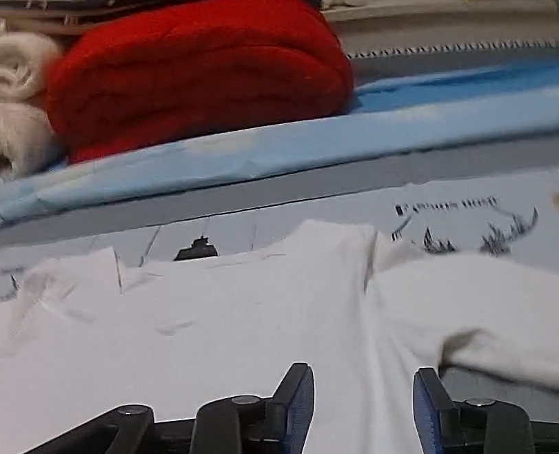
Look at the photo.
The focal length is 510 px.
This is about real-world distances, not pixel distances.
The direct distance between the spot at pixel (284, 133) and the spot at pixel (391, 60) works out to 546 mm.
Weighing the spot at pixel (324, 393) against the spot at pixel (284, 133) for camera distance, the nearer is the spot at pixel (324, 393).
Of the spot at pixel (91, 0) and the spot at pixel (391, 60), the more distant from the viewpoint is the spot at pixel (391, 60).
In camera coordinates, the spot at pixel (111, 269) has a depth of 580 mm.
